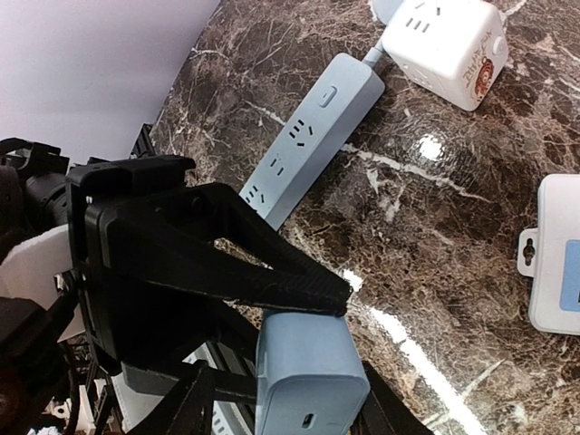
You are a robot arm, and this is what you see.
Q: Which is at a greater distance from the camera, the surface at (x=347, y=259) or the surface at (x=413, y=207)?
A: The surface at (x=347, y=259)
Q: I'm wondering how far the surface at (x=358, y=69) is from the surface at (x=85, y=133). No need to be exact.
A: 23 inches
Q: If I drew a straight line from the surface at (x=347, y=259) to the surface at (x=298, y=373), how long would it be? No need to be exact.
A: 7 inches
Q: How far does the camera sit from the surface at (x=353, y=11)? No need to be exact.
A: 10 inches
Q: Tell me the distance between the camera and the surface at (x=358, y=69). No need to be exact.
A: 8 inches
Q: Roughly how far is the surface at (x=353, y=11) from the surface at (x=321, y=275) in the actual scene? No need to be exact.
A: 11 inches
